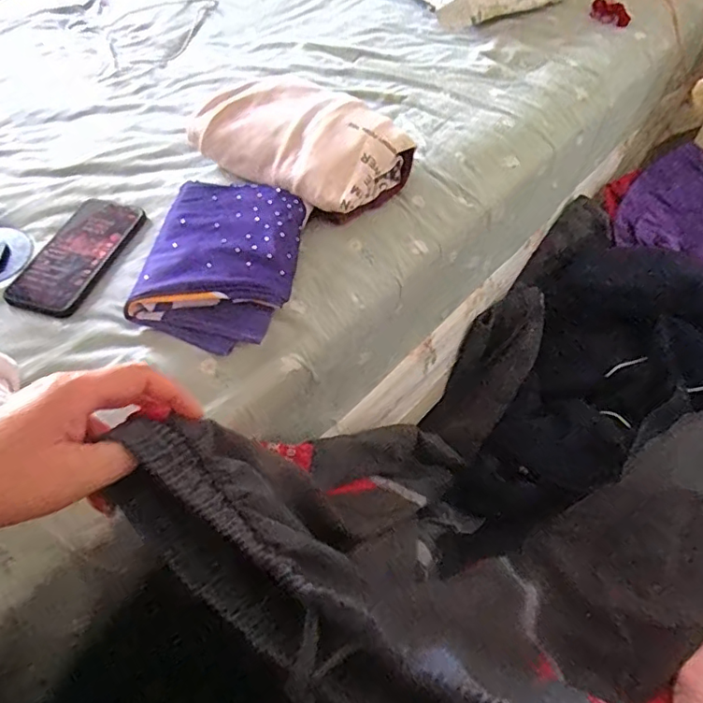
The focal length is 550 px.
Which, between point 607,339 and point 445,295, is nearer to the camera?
point 445,295

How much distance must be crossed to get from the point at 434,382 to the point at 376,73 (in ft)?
1.628

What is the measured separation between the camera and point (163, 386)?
1.020 feet

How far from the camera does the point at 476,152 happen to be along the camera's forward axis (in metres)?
0.745

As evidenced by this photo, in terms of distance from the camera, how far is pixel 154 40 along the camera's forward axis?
95.6cm

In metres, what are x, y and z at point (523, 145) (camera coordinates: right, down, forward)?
(0.243, -0.291, 0.774)

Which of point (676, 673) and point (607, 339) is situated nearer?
point (676, 673)

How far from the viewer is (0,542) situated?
415 mm

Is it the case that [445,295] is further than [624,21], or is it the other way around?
[624,21]

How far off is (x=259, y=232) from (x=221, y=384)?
170mm

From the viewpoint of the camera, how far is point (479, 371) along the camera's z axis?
0.896 meters

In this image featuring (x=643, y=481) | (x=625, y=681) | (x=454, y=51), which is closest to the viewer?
(x=625, y=681)

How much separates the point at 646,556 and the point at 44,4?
1.394 metres

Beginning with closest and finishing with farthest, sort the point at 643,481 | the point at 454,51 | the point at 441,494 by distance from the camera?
1. the point at 643,481
2. the point at 441,494
3. the point at 454,51

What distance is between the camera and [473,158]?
73.7 cm

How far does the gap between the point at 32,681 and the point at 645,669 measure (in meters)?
0.663

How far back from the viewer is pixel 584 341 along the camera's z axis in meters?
0.850

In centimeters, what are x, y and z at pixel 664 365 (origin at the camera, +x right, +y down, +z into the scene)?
(46.3, 2.0, 81.0)

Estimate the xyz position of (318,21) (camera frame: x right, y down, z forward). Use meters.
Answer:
(-0.063, -0.629, 1.046)

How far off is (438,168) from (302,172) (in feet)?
0.651

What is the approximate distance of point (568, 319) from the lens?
0.866 meters

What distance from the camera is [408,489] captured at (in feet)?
2.396

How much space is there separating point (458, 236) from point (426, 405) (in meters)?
0.313
